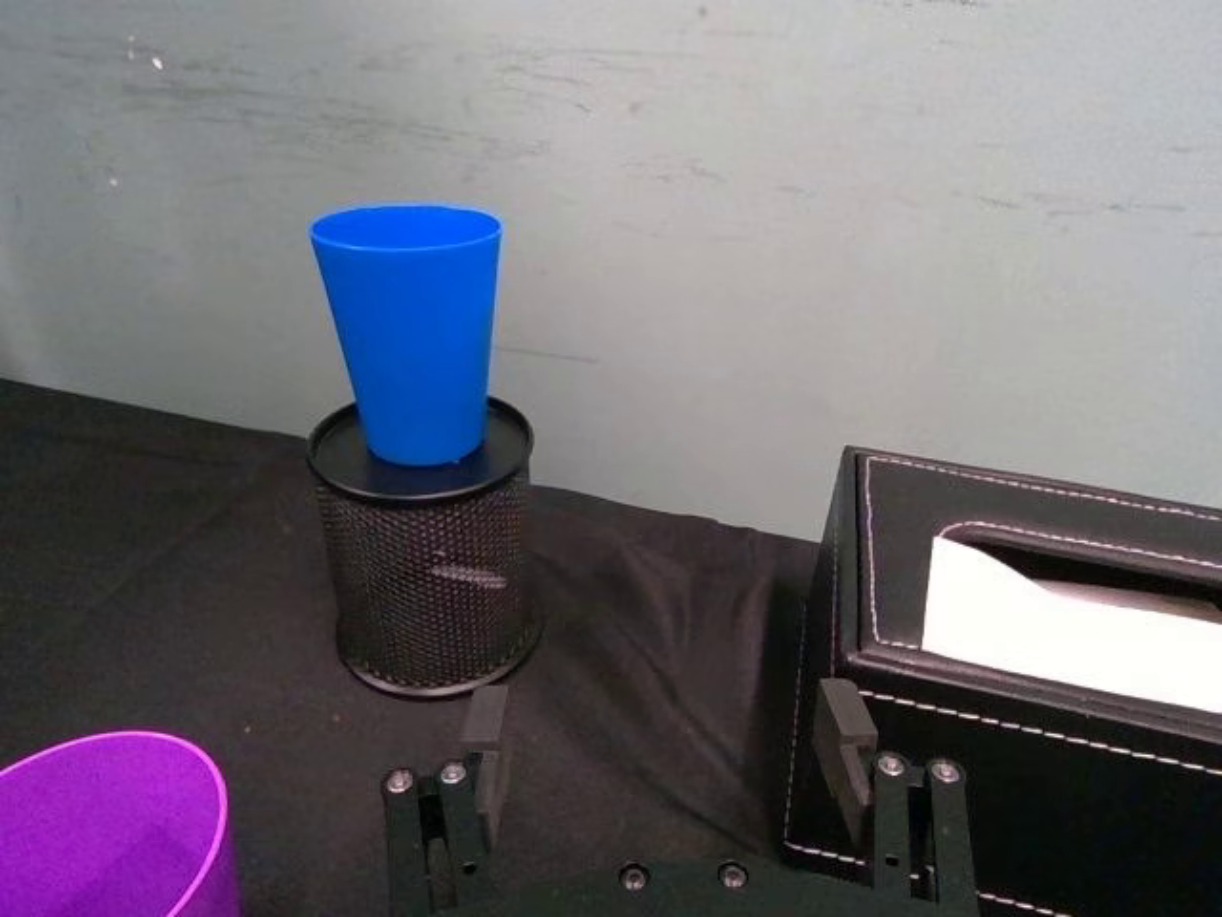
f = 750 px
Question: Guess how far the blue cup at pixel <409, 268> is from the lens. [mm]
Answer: 228 millimeters

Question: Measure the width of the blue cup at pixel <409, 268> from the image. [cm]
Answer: 5.1 centimeters

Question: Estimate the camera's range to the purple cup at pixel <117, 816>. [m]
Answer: 0.188 meters

